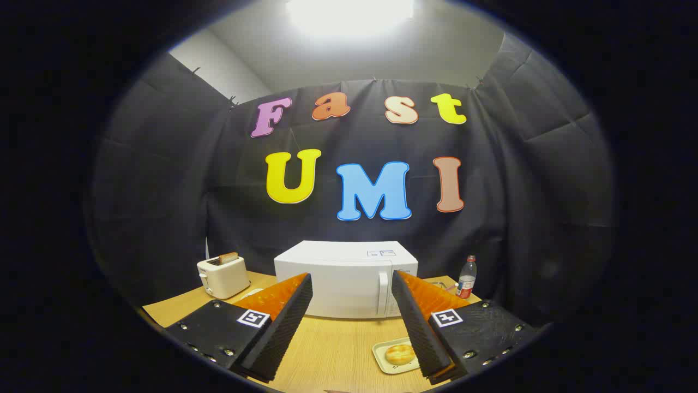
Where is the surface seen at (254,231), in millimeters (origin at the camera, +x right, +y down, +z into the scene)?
(-526, 169, 837)

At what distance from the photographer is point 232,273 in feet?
1.733

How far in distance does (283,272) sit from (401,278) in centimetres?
41.9

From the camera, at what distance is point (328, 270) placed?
1.440ft

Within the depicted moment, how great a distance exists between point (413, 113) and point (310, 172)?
2.201 ft

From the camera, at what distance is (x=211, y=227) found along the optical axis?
0.852m

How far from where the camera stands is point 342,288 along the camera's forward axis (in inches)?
17.16

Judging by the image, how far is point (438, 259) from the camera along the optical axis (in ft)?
2.417

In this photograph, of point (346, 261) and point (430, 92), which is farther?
point (430, 92)

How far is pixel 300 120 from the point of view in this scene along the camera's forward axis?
0.905 metres

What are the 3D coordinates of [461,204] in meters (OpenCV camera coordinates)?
(0.519, 0.008, 0.752)

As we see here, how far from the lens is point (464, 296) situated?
44.7cm

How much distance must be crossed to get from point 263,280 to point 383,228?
0.647 metres

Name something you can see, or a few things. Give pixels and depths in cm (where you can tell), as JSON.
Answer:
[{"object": "toaster", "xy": [222, 275], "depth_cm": 46.9}, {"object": "white microwave", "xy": [343, 278], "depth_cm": 43.6}, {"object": "wooden table", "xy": [332, 349]}, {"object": "water bottle", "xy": [467, 277]}, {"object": "small tray", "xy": [382, 360]}]

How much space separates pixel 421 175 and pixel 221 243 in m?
1.198

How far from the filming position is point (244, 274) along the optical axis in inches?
23.39

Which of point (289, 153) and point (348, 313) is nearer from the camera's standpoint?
point (348, 313)

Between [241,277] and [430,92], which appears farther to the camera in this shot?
[430,92]
